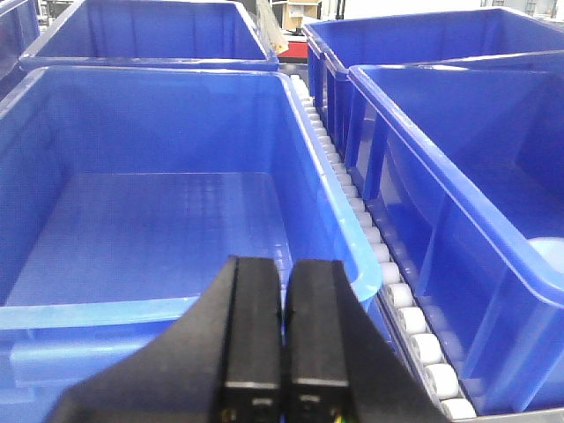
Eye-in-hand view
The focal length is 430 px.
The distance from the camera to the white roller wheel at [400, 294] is 491 millimeters.
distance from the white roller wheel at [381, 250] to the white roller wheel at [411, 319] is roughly 109 millimeters
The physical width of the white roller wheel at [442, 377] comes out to 23 millimeters.
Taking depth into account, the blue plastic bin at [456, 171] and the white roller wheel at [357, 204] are 246 millimeters apart.
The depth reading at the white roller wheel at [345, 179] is 676 millimeters.
